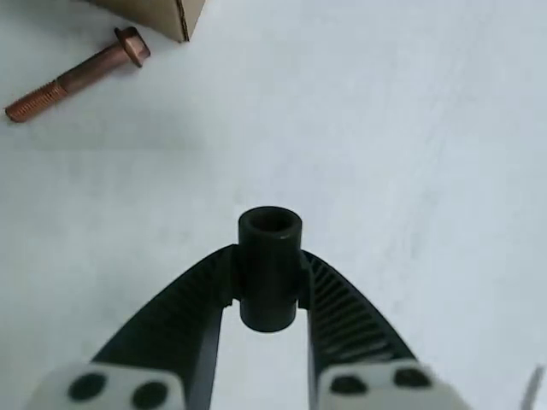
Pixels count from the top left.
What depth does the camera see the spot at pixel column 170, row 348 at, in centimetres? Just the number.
8.5

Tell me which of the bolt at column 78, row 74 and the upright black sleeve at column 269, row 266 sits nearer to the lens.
upright black sleeve

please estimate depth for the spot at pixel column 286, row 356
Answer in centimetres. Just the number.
21.5

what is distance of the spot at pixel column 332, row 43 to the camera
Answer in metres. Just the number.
0.222

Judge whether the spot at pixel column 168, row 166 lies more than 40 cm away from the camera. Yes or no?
no

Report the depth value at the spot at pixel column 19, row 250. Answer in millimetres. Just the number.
196

